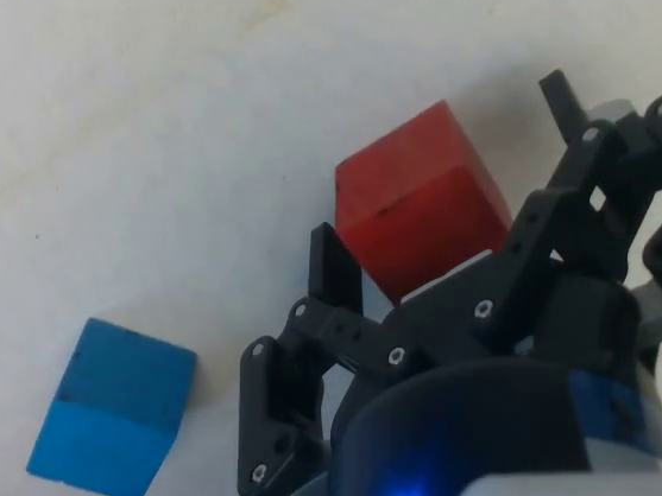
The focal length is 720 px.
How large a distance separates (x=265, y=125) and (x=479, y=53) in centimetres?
8.1

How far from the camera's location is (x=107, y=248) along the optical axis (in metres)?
0.300

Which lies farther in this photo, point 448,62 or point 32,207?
point 32,207

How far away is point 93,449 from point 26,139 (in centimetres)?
12.5

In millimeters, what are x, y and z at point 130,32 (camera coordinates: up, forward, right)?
(74, 252, -69)

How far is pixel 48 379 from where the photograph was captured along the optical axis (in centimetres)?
33.9

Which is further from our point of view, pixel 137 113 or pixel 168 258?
pixel 168 258

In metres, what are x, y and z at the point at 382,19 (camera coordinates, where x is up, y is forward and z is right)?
(0.078, 0.250, 0.018)

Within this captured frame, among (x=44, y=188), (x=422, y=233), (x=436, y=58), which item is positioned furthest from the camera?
(x=44, y=188)

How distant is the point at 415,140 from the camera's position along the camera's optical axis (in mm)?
253

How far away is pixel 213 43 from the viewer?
0.834 ft

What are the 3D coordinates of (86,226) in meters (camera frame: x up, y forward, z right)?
(0.009, 0.294, -0.098)

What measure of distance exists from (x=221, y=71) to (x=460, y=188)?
96 mm

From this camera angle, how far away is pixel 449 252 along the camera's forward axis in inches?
9.42

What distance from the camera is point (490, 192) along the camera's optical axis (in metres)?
0.243

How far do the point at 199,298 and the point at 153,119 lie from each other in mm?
83

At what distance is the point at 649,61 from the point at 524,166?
5.6cm

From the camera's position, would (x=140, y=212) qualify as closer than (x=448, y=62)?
No

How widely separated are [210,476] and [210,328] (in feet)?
0.329

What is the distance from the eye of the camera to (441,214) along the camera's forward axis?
232 mm

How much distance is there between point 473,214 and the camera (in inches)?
9.12

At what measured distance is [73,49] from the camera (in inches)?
10.05

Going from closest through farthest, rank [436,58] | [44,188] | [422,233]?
[422,233]
[436,58]
[44,188]
